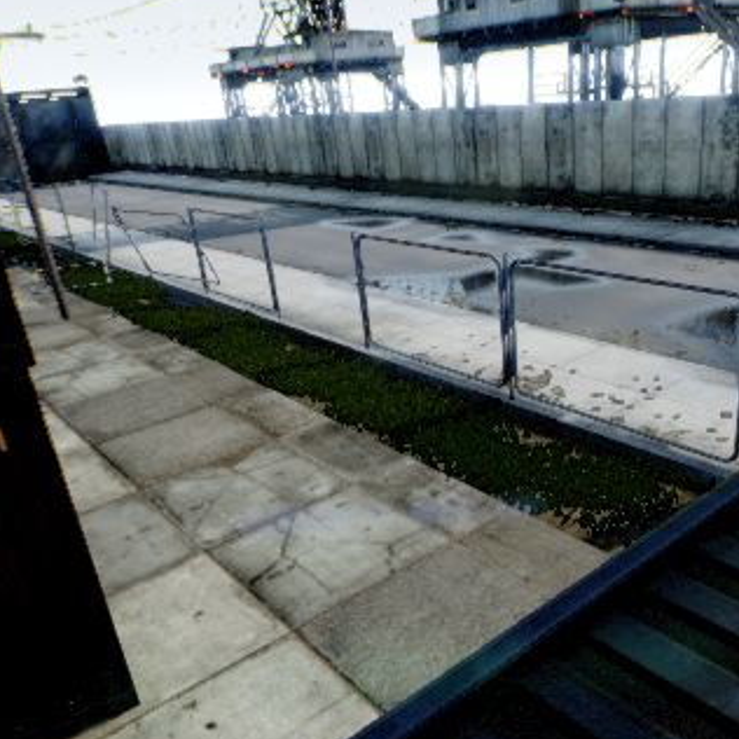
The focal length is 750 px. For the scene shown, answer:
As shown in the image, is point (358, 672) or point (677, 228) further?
point (677, 228)

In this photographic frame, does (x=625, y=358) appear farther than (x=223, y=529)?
Yes

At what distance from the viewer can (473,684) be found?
6.36ft

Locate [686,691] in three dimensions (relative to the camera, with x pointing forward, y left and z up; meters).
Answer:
(1.93, -0.88, -0.89)

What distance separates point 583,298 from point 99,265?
16516mm

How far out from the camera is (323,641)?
21.8 ft

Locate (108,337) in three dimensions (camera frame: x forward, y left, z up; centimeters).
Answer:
(1696, 556, 62)

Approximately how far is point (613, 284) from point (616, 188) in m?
8.53

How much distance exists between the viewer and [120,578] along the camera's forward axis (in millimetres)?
8059

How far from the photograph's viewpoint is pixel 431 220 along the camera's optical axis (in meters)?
27.8

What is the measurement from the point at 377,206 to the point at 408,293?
44.0ft

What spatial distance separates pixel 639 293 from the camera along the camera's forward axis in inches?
641

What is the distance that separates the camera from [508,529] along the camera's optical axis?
790cm

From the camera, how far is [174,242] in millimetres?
27982

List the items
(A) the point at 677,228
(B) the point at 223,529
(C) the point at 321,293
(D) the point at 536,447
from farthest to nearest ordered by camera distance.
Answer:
(A) the point at 677,228 > (C) the point at 321,293 > (D) the point at 536,447 > (B) the point at 223,529

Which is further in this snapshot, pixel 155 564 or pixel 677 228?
pixel 677 228

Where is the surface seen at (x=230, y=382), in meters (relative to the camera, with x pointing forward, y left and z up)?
(13.38, 2.37, -0.27)

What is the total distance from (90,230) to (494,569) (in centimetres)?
2963

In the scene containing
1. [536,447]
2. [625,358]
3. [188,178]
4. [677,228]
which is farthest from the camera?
[188,178]

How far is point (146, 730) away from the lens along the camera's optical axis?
596 centimetres

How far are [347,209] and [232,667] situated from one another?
27.4 meters

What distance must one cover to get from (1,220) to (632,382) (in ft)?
113

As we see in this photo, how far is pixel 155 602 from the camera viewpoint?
24.9 feet
